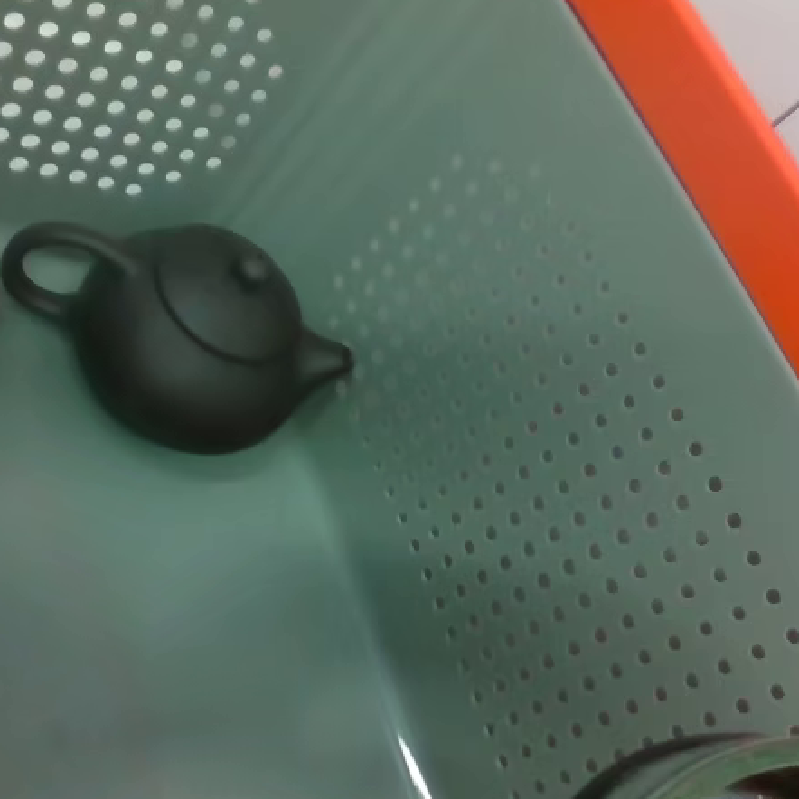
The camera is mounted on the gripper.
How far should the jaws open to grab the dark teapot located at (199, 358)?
84 mm wide.

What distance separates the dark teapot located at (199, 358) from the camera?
340 mm from the camera.

